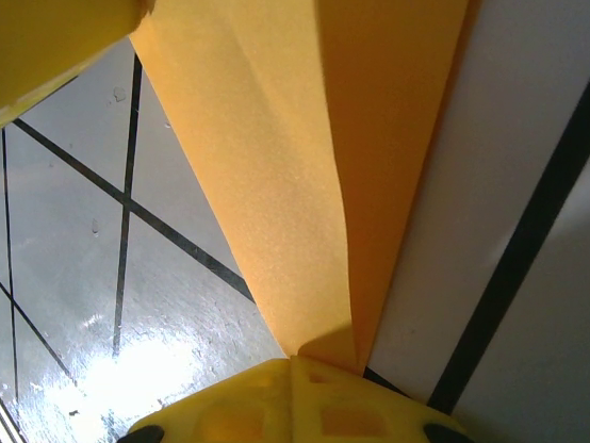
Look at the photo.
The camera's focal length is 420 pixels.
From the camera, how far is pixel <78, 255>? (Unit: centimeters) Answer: roughly 15.5 cm
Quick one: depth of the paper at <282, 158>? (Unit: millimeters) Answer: roughly 77 mm
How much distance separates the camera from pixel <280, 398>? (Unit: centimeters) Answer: roughly 7.1 cm
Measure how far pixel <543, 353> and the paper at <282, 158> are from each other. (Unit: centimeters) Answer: roughly 5.1 cm
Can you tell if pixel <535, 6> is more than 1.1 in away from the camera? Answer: yes
